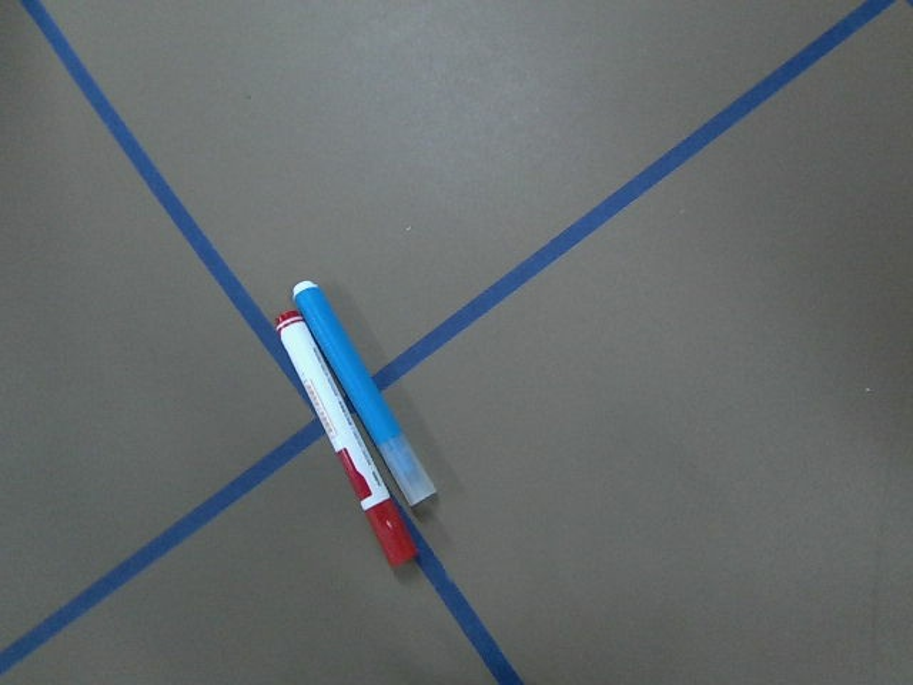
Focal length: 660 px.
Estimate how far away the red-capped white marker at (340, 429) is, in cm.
33.8
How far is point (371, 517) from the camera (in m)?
0.33
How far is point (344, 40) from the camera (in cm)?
39.0
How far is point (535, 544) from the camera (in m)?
0.33
